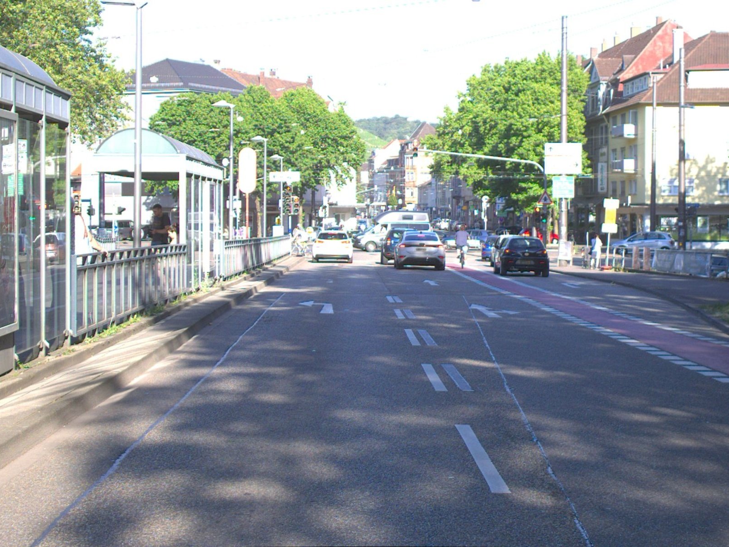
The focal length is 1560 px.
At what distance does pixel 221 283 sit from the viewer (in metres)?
30.8

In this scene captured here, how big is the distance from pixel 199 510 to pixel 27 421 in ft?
9.63

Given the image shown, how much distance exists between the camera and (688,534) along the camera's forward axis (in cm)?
798

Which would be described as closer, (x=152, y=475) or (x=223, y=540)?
(x=223, y=540)

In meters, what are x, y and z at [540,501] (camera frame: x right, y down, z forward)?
(1.01, 1.29, 8.92)

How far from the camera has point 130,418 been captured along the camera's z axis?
12392 mm

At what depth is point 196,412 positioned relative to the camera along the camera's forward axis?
13.0 m

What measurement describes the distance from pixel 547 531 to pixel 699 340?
586 inches

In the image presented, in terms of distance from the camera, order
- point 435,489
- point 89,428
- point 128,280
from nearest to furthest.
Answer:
point 435,489, point 89,428, point 128,280

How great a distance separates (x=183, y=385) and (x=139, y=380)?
49 cm

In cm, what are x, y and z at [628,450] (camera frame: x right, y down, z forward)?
(186, 123, 1100)

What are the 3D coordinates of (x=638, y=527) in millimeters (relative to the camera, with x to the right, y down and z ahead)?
(1438, 1324, 8199)

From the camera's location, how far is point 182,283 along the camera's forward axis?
25.3 meters

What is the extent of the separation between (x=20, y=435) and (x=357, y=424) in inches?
115

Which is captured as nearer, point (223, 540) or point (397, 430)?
point (223, 540)

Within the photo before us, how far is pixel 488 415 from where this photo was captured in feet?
42.5

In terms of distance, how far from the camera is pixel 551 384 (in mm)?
15686

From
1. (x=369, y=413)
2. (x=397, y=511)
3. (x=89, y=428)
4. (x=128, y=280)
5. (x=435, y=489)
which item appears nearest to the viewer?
(x=397, y=511)

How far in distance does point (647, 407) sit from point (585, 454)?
131 inches

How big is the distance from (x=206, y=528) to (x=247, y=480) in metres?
1.55

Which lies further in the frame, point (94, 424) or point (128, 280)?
point (128, 280)

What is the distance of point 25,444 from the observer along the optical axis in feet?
33.6

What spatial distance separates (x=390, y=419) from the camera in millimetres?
12666
